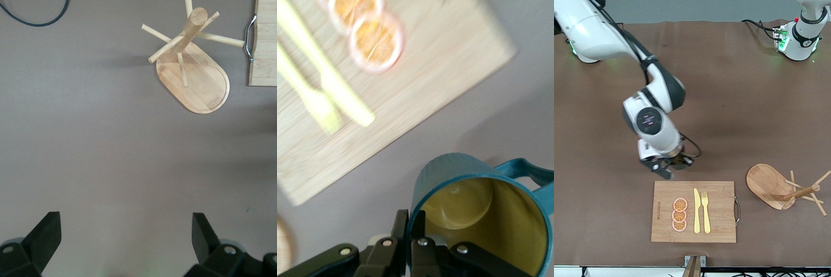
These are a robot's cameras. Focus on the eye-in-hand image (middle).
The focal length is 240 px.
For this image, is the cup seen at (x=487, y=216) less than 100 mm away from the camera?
no
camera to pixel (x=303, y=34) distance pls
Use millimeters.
roughly 274 mm
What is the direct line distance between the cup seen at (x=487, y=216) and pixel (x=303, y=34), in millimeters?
roughly 275 mm
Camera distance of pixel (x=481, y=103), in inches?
roughly 10.6 in
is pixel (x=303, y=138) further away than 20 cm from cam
yes
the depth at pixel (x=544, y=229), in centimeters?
roughly 13.7 cm
